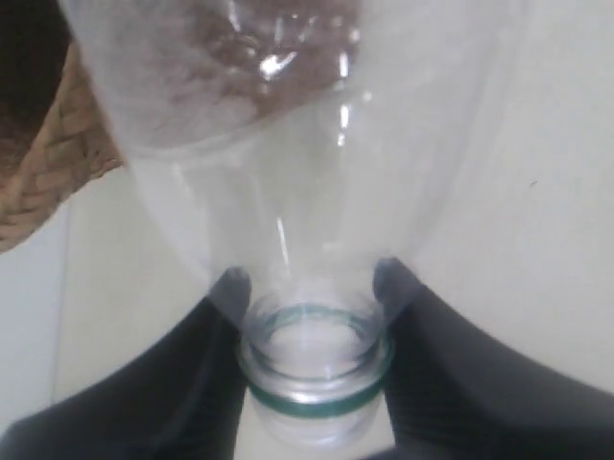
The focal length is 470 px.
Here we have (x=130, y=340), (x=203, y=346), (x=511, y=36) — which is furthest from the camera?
(x=130, y=340)

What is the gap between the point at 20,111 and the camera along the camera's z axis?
283 mm

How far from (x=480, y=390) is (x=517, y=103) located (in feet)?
0.90

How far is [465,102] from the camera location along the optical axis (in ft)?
1.03

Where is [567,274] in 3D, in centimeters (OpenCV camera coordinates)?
(17.0, 4.3, 31.0)

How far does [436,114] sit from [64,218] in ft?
1.22

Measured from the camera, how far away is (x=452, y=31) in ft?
1.02

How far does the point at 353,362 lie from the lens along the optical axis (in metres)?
0.10

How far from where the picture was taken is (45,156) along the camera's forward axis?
5.17 inches

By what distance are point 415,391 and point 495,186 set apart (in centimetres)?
25.4

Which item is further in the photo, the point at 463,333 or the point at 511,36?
the point at 511,36

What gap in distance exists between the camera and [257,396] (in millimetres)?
108

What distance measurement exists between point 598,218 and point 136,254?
37.7 centimetres

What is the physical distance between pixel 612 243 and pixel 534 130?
0.09 m

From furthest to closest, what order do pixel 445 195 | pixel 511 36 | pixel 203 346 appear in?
1. pixel 445 195
2. pixel 511 36
3. pixel 203 346

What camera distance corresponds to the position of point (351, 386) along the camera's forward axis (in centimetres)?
10.6

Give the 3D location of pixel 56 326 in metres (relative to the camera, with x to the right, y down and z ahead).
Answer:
(-0.267, 0.126, 0.511)

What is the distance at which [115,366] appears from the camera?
19.10 inches

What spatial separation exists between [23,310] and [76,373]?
0.290 feet

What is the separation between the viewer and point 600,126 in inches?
11.31

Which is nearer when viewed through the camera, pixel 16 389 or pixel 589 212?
pixel 589 212

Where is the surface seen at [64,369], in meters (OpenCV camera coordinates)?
(-0.260, 0.174, 0.516)

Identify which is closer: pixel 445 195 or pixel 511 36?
pixel 511 36
